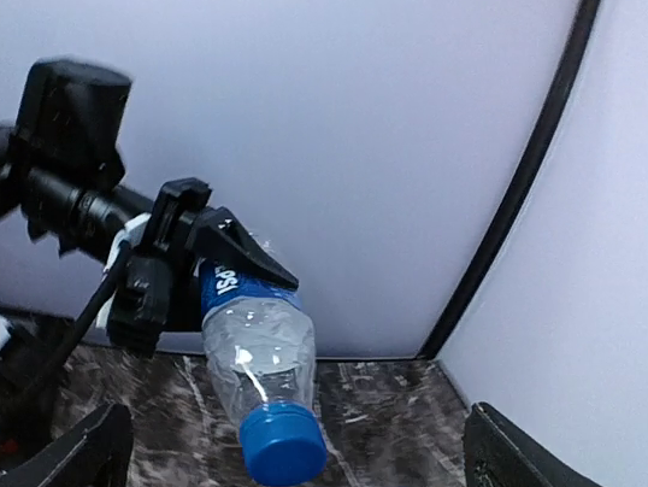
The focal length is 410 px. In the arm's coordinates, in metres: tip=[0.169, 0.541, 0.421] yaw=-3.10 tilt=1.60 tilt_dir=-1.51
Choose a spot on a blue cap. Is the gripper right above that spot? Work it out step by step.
Blue cap: at (281, 438)
Where the gripper would land: below the image
Offset right in the image ≈ 0.005 m
Offset up in the image ≈ 0.024 m
Image right, in the arm's axes = (cos(yaw), sin(yaw)) = (cos(-3.10), sin(-3.10)) = (-0.999, -0.042)
Image up, in the arm's axes = (-sin(yaw), cos(yaw)) = (0.042, -0.999)
Move = offset right × image right + offset up × image up = 0.005 × (-0.999, -0.042) + 0.024 × (0.042, -0.999) = (-0.004, -0.024) m
Target = tip + move = (0.169, 0.541) + (-0.004, -0.024) = (0.165, 0.517) m
Distance to move = √((-0.004)² + (-0.024)²) = 0.024 m
Lined up (within 0.02 m)? 0.024 ≥ 0.02, so no
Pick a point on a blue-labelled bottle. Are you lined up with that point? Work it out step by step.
Blue-labelled bottle: at (257, 332)
Where the gripper would land: below the image
Offset right in the image ≈ -0.008 m
Offset up in the image ≈ 0.080 m
Image right, in the arm's axes = (cos(yaw), sin(yaw)) = (cos(-3.10), sin(-3.10)) = (-0.999, -0.042)
Image up, in the arm's axes = (-sin(yaw), cos(yaw)) = (0.042, -0.999)
Move = offset right × image right + offset up × image up = -0.008 × (-0.999, -0.042) + 0.080 × (0.042, -0.999) = (0.011, -0.080) m
Target = tip + move = (0.169, 0.541) + (0.011, -0.080) = (0.180, 0.461) m
Distance to move = √(0.011² + (-0.080)²) = 0.081 m
Lined up (within 0.02 m)? 0.081 ≥ 0.02, so no
